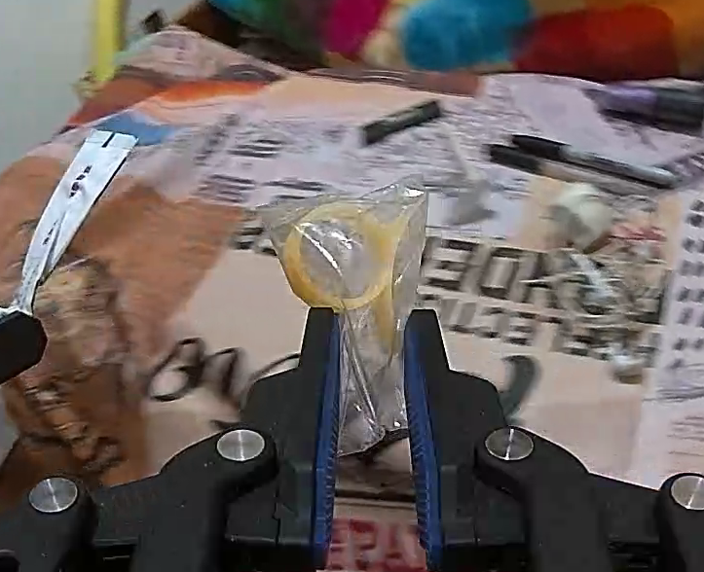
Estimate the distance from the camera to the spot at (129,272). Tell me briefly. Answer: It's roughly 0.484 metres from the lens.
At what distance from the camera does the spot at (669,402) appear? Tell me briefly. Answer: 0.289 metres.
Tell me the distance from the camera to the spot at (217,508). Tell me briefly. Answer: 0.071 metres.
